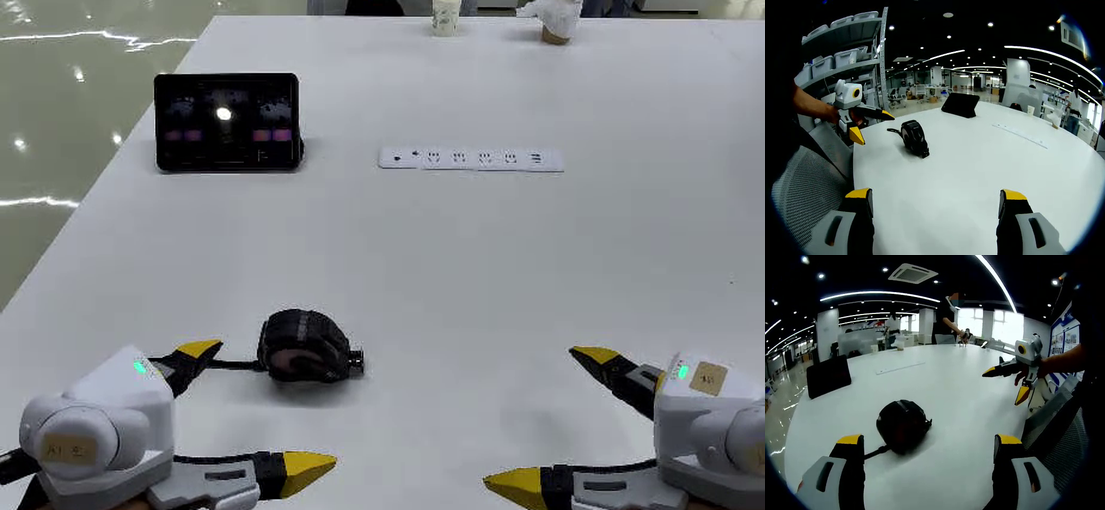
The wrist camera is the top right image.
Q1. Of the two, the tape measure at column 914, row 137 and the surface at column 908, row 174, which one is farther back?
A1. tape measure at column 914, row 137

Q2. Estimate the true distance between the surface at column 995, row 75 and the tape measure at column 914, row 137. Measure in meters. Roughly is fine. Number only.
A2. 5.94

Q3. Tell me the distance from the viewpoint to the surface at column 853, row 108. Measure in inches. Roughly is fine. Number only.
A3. 10

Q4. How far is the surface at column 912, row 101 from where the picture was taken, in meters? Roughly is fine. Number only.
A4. 4.57

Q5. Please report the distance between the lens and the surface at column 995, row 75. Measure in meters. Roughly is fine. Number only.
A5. 4.46

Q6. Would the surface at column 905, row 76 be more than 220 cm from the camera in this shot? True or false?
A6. true

